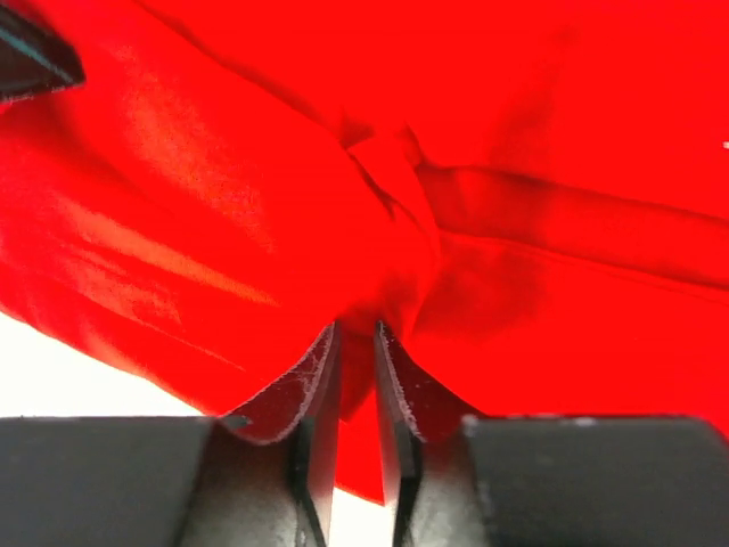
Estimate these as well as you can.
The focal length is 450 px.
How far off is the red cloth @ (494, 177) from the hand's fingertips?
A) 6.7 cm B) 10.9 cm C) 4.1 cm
A
